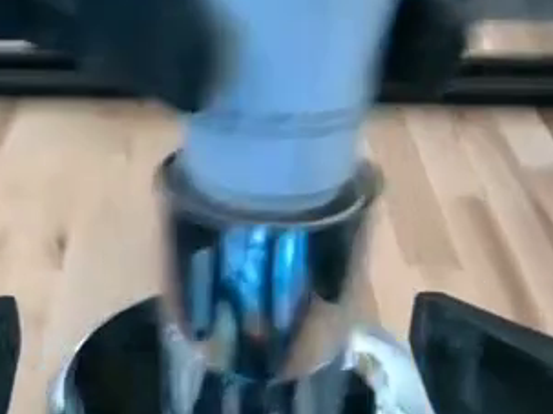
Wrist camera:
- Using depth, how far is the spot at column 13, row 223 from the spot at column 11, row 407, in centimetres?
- Close to 17.0 centimetres.
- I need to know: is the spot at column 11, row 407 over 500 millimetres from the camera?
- No
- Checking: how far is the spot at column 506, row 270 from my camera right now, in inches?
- Depth: 19.1 inches.
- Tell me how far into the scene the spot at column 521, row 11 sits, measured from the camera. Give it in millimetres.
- Close to 804 millimetres.
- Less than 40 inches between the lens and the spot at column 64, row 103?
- Yes
